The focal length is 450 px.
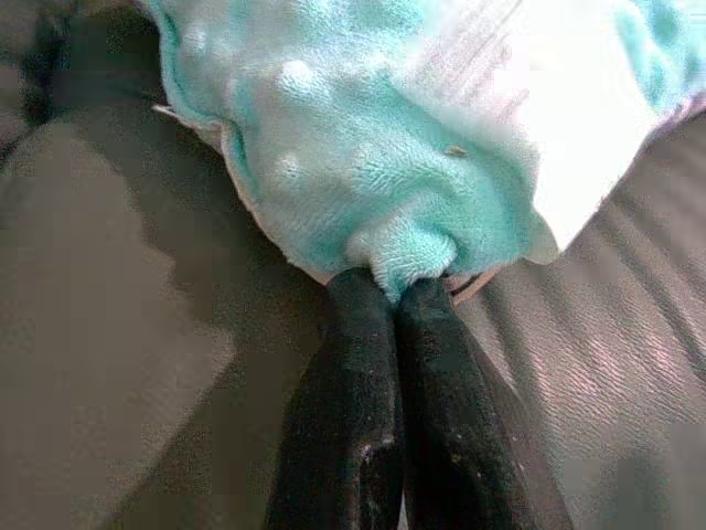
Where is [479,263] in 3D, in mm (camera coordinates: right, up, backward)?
(25, 0, -95)

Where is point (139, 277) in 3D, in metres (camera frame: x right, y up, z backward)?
(-0.065, -0.005, -0.128)

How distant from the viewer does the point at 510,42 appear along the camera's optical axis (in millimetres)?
91

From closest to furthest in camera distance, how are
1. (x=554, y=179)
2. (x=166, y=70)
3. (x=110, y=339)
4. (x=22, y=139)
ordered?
(x=554, y=179) → (x=110, y=339) → (x=166, y=70) → (x=22, y=139)

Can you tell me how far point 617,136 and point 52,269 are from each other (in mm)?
156

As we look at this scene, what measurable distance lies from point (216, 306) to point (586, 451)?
11.2cm

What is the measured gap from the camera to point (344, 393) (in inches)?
2.39

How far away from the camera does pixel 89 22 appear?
0.774ft

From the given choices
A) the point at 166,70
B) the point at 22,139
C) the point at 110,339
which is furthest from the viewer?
the point at 22,139

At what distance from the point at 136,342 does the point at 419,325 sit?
0.272ft

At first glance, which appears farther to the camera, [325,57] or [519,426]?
[325,57]

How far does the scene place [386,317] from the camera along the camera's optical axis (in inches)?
3.12

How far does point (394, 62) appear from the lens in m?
0.09

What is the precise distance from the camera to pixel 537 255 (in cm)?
9.8

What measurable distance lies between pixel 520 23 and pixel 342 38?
38 millimetres

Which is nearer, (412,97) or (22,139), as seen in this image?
(412,97)

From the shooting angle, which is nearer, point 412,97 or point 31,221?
point 412,97

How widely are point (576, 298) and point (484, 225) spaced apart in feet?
0.23

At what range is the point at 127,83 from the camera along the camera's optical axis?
0.20 metres

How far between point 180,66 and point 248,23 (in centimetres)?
3.8

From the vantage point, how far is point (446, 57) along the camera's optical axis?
0.09 metres

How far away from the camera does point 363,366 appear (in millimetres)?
64

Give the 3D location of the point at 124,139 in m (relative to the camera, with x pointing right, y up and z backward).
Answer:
(-0.092, 0.047, -0.169)
